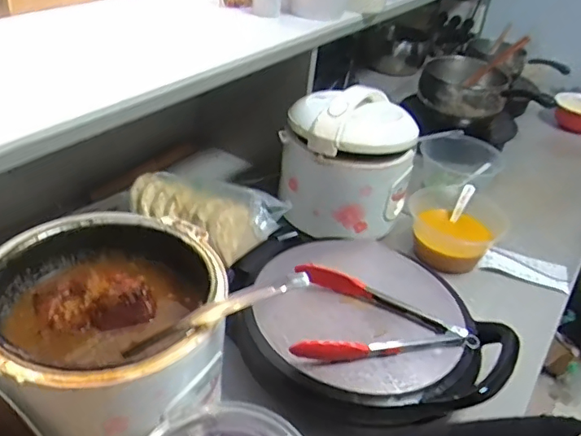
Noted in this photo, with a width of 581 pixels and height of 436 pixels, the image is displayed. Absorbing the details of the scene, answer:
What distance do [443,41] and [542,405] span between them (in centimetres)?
124.4

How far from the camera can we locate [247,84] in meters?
1.129

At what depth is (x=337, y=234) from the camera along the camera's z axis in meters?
0.967

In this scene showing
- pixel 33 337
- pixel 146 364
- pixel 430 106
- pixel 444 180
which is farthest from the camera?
pixel 430 106

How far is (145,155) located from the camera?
1107 millimetres

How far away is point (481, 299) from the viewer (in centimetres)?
102.8

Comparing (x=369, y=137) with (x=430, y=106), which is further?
(x=430, y=106)

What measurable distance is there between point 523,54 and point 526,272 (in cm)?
61.9

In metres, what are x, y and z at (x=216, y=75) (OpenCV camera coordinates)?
(-0.093, -0.179, 0.703)

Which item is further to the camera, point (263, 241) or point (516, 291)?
point (516, 291)

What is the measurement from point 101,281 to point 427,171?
0.723 m

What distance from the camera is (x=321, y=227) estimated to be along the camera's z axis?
96.9 centimetres

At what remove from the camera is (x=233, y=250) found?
84.9 centimetres

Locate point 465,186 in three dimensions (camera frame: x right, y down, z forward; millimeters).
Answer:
(320, -57, 1025)

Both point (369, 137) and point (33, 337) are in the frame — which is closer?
point (33, 337)

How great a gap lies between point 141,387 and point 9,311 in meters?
0.200

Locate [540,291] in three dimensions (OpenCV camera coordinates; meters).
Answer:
(0.449, 0.132, 1.008)

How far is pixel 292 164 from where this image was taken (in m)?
0.919

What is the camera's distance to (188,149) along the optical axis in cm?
116.5

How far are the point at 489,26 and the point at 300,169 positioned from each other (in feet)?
2.797

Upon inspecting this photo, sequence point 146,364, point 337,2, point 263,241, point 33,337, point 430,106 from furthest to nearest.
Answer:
point 430,106
point 337,2
point 263,241
point 33,337
point 146,364

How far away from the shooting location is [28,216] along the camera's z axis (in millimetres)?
947

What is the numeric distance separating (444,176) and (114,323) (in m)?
0.753
